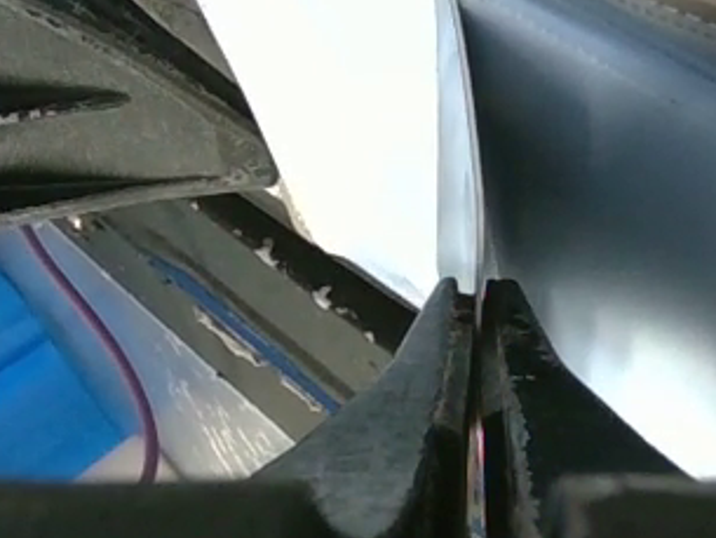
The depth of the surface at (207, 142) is 0.23 meters.
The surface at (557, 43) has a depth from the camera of 0.12 meters.
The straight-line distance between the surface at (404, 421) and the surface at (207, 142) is 0.14 meters.
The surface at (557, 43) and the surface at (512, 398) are 0.05 meters apart.
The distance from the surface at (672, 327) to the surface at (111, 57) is 0.14 meters.
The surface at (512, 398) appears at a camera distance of 0.10 meters.
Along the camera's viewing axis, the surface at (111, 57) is 0.22 meters out.
